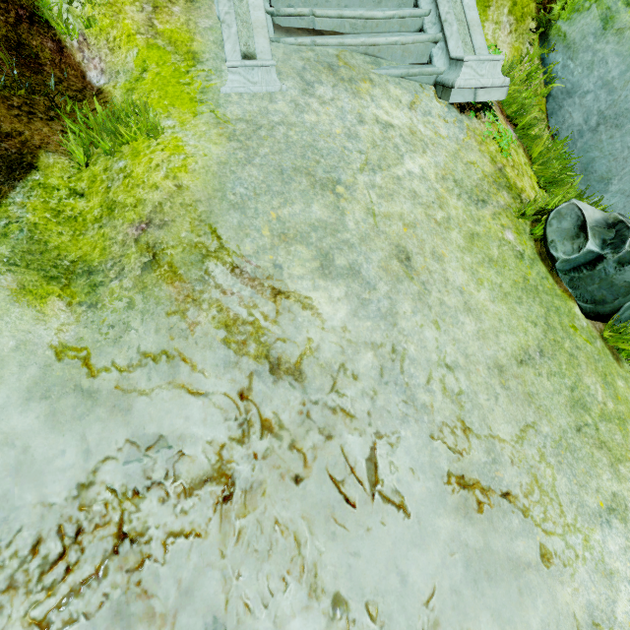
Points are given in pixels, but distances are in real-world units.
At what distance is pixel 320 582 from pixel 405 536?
620 millimetres

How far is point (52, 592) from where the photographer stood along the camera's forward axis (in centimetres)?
185

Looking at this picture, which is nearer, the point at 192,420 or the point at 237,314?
the point at 192,420

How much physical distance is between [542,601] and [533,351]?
190 centimetres

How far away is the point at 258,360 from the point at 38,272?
5.67 ft

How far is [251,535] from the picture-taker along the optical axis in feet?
6.68

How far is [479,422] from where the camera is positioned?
8.34 feet

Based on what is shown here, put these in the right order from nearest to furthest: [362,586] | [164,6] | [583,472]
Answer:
[362,586]
[583,472]
[164,6]

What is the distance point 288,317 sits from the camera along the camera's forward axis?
2428 mm

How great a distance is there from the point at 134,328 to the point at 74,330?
41 cm

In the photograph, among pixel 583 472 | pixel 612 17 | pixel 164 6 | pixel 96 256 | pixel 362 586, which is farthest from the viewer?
pixel 612 17

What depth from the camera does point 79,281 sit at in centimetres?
234

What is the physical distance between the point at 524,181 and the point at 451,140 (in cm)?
116

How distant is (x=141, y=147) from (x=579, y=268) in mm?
4333

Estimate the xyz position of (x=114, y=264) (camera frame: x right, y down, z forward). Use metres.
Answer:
(-1.51, -0.38, 2.37)

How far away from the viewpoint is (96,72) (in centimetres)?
322

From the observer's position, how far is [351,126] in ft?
10.7

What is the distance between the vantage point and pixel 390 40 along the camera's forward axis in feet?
12.2

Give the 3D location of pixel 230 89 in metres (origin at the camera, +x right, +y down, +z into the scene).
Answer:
(-0.84, -2.26, 3.15)

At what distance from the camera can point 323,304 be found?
2512 mm

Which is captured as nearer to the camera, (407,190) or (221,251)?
(221,251)

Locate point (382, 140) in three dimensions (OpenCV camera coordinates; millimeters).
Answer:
(705, -1828, 3295)

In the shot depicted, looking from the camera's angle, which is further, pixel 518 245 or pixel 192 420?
pixel 518 245
